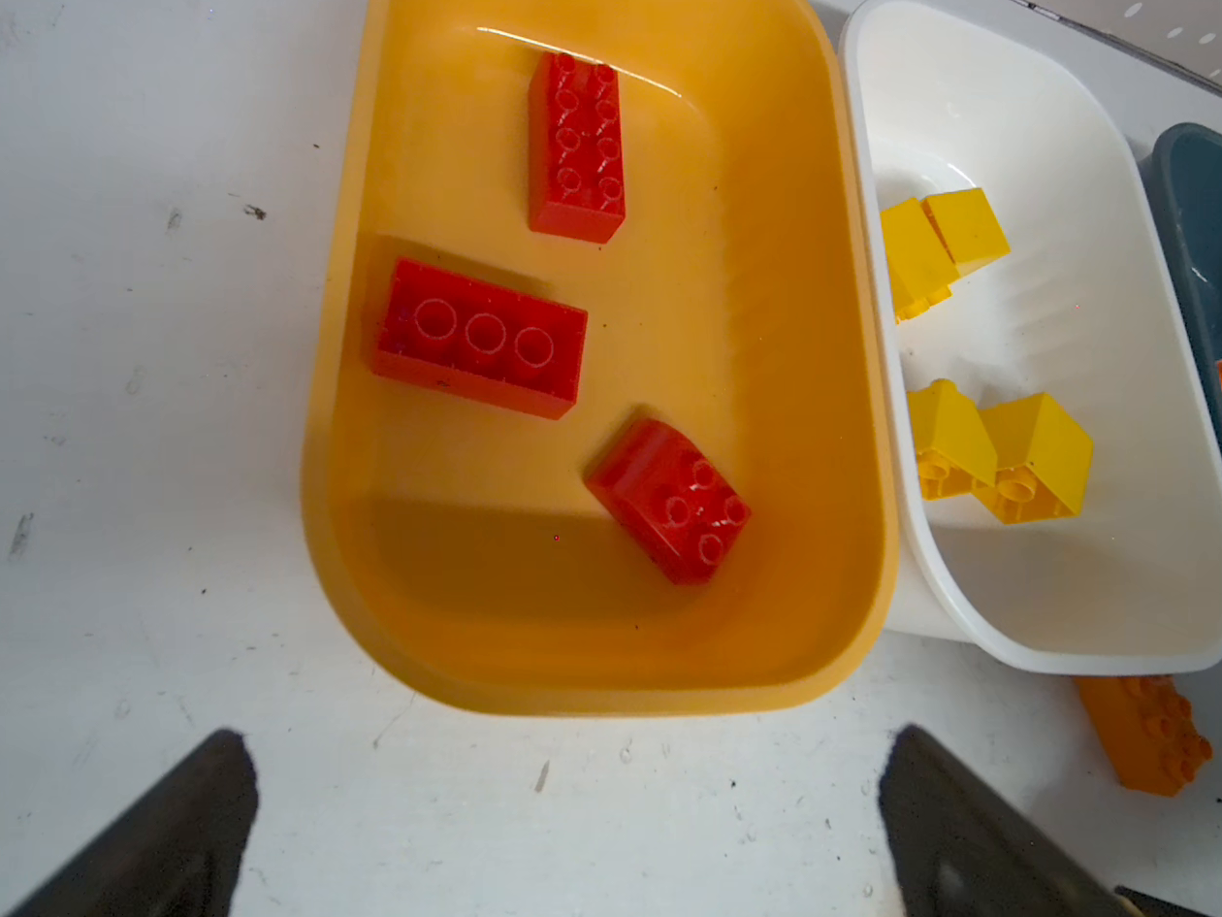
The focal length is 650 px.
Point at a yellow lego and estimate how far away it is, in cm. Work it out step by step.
Location: (946, 419)
Edge pixels: (940, 380), (963, 493)
Size in pixels = √((963 − 940)² + (493 − 380)²) = 115 px
Actual size ≈ 4.4 cm
Depth = focal length × actual size ÷ size in pixels = 650 × 4.4 ÷ 115 = 24.9 cm
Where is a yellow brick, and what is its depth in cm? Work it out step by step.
Location: (965, 221)
Edge pixels: (950, 192), (986, 264)
Size in pixels = √((986 − 950)² + (264 − 192)²) = 80 px
Actual size ≈ 3.4 cm
Depth = focal length × actual size ÷ size in pixels = 650 × 3.4 ÷ 80 = 27.6 cm
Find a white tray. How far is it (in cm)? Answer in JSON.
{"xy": [1107, 594], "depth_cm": 27.1}
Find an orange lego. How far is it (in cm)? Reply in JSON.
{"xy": [1140, 710], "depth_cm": 26.7}
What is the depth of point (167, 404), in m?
0.19
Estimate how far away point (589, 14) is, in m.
0.26
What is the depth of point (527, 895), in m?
0.19
